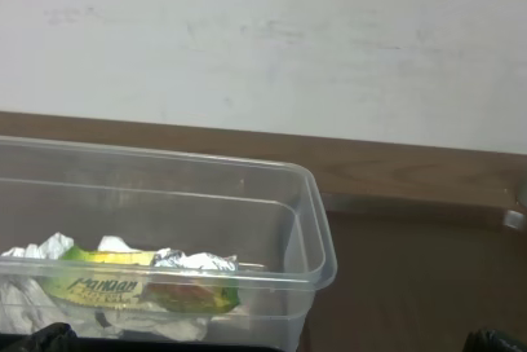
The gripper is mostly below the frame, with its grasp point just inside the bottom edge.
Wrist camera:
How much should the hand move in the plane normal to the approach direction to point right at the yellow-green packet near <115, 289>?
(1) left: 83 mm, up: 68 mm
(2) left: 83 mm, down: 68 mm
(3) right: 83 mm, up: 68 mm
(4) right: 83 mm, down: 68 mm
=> (2) left: 83 mm, down: 68 mm
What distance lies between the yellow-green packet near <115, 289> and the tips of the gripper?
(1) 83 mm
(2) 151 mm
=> (2) 151 mm
